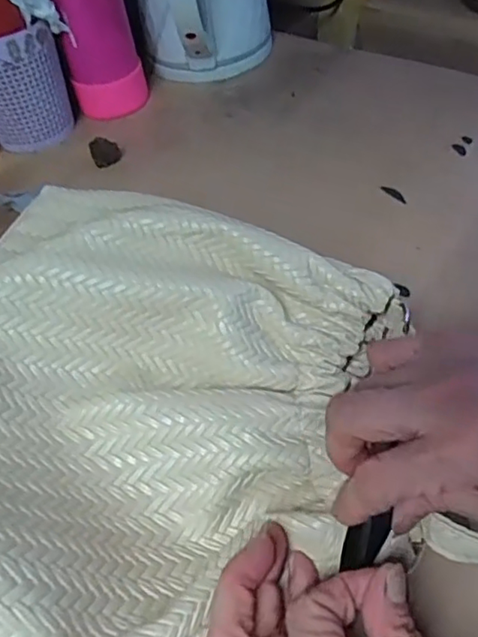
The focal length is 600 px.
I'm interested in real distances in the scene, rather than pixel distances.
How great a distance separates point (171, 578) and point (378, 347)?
0.145m

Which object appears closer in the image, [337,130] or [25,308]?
[25,308]

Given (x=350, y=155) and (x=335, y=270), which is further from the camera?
(x=350, y=155)

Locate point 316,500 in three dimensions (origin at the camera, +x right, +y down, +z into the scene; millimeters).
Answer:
(40, 91, 311)

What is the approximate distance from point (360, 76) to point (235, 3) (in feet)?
0.513

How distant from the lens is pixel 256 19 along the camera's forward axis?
0.646 metres

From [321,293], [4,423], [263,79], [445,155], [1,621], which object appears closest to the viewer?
[1,621]

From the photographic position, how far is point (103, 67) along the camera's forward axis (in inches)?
23.48

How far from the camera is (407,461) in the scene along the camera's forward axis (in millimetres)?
239

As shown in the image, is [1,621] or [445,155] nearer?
[1,621]

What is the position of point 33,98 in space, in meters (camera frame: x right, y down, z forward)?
(-0.197, -0.212, 0.562)

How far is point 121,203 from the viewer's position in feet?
1.274

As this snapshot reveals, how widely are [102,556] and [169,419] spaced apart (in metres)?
0.071

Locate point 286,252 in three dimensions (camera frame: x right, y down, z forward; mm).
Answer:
(28, -39, 348)

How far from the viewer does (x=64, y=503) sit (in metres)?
0.297

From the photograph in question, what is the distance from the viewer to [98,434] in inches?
12.82

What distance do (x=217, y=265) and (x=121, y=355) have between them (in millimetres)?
77

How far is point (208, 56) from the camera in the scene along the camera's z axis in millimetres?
627

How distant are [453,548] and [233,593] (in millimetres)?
105

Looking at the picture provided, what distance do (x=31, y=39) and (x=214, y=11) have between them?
0.193 meters

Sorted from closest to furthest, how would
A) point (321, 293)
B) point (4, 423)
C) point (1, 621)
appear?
point (1, 621), point (4, 423), point (321, 293)

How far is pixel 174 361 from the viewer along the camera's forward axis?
0.347m

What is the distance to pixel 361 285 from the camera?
0.347 meters
